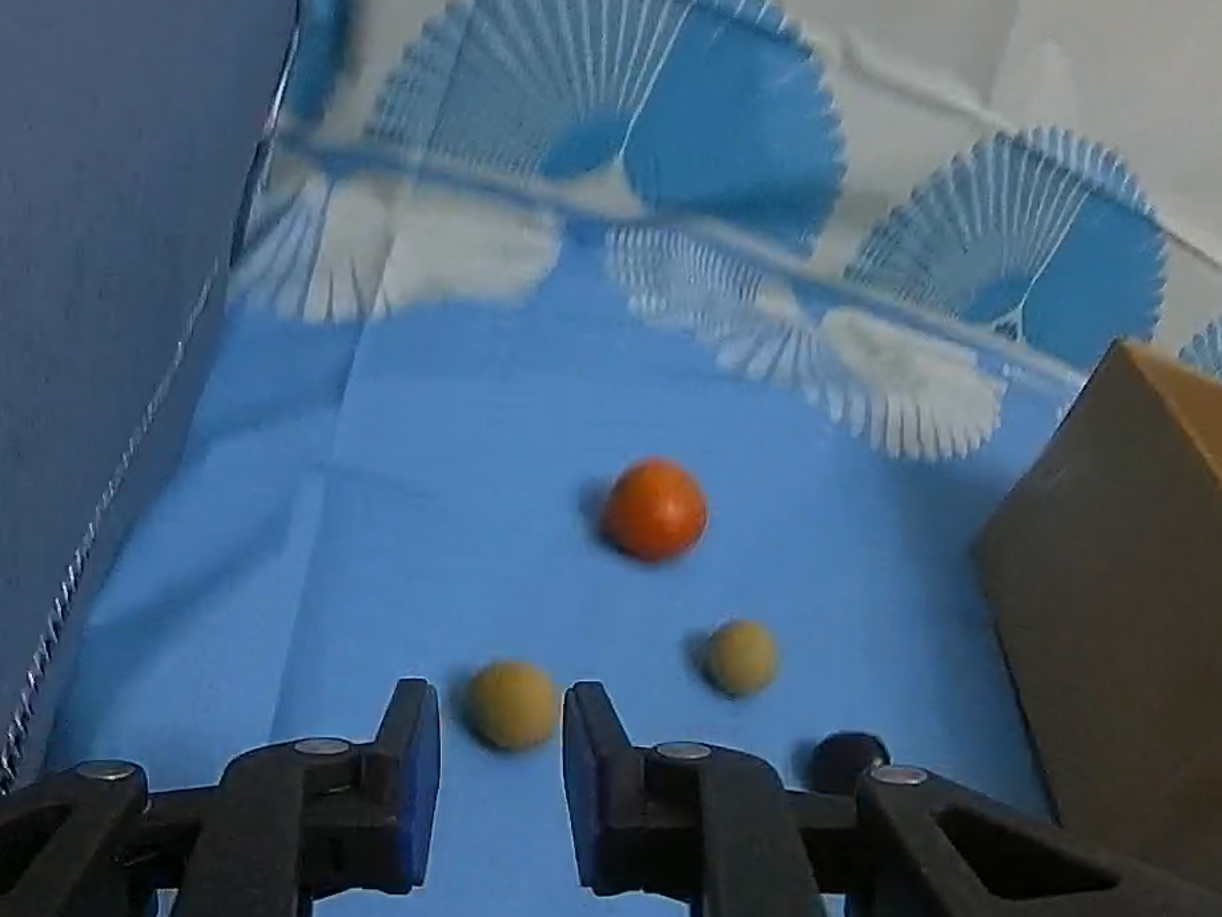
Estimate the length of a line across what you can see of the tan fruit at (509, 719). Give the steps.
Physical size ≈ 2.8 cm
Edge pixels: (509, 660), (509, 753)
Apparent size = 753 - 660 = 93 px
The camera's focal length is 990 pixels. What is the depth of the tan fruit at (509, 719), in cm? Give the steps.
Distance = focal length * physical size / apparent size = 990 * 2.8 / 93 = 29.8 cm
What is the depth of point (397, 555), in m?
0.34
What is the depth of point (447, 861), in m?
0.26
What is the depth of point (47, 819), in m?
0.08
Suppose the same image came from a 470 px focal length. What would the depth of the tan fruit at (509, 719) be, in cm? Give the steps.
Distance = focal length * physical size / apparent size = 470 * 2.8 / 93 = 14.2 cm
